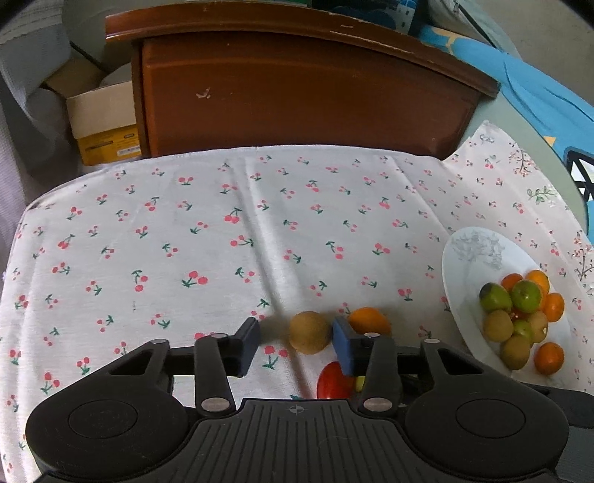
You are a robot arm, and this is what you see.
**Question:** Would you say the spot at (85, 372) lies more than 6cm from where the camera is?
**Answer:** Yes

**Question:** Would you say the spot at (408, 342) lies more than 40cm from where the camera is?
**Answer:** No

**Question:** Would you say the spot at (422, 355) lies more than 20cm from where the camera is?
**Answer:** No

**Question:** Would you say the spot at (270, 470) lies more than 10cm from where the camera is?
**Answer:** No

**Question:** Would you say the spot at (67, 346) lies more than 10cm from where the camera is?
**Answer:** Yes

**Question:** Would you say the spot at (138, 68) lies more than 50cm from where the camera is?
**Answer:** No

